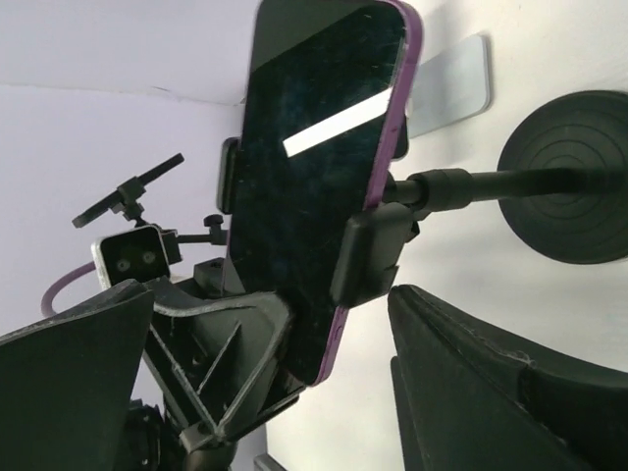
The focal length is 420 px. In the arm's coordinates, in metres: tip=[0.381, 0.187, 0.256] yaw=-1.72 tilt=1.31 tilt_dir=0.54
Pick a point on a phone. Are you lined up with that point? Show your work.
Phone: at (336, 48)
Going straight down, the gripper lands at: (315, 282)
Error right in the picture ≈ 0.020 m
Error up in the picture ≈ 0.079 m
Picture right, in the arm's axes = (cos(yaw), sin(yaw)) = (cos(-1.72), sin(-1.72)) = (-0.149, -0.989)
Picture up, in the arm's axes = (-sin(yaw), cos(yaw)) = (0.989, -0.149)
Move = error right · picture right + error up · picture up = 0.020 · (-0.149, -0.989) + 0.079 · (0.989, -0.149) = (0.075, -0.032) m
Goal = tip + move = (0.381, 0.187) + (0.075, -0.032) = (0.456, 0.155) m
Length of the move = √(0.075² + (-0.032)²) = 0.082 m
Lined up (within 0.02 m)? 0.082 ≥ 0.02, so no
